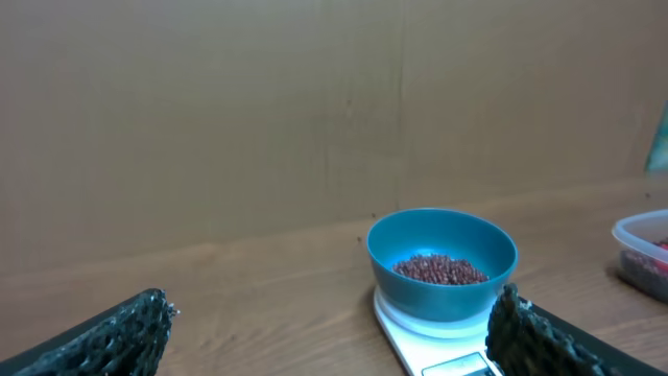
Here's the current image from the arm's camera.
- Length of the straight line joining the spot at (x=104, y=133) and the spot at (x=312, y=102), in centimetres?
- Best guess: 33.5 centimetres.
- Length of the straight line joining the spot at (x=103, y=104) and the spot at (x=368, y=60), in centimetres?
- Best guess: 43.0 centimetres.
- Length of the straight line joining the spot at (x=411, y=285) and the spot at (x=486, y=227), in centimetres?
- Best guess: 15.6 centimetres.
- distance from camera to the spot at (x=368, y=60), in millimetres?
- Close to 589 millimetres.
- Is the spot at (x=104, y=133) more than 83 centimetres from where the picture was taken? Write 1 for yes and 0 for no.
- 0
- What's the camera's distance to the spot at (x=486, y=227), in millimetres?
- I'd say 427 millimetres.
